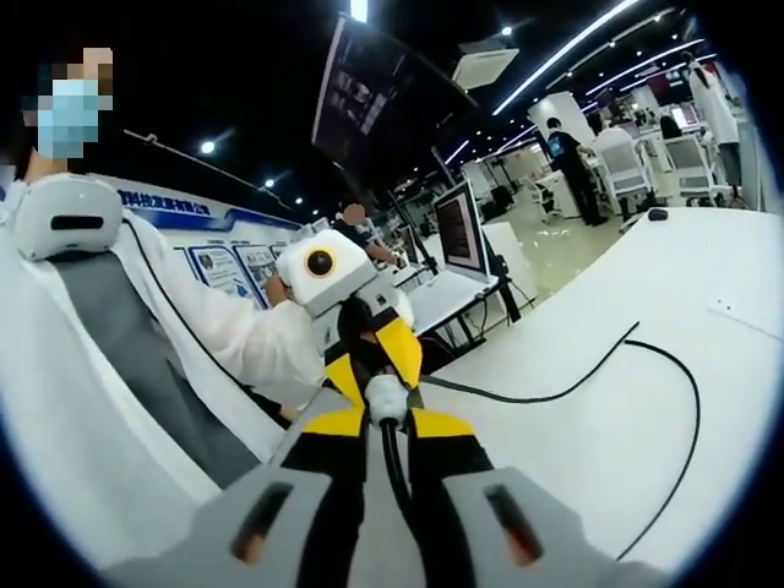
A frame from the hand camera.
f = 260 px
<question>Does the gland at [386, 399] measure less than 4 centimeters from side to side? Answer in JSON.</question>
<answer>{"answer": true}</answer>
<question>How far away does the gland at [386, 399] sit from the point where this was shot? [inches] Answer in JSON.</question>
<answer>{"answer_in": 4.7}</answer>
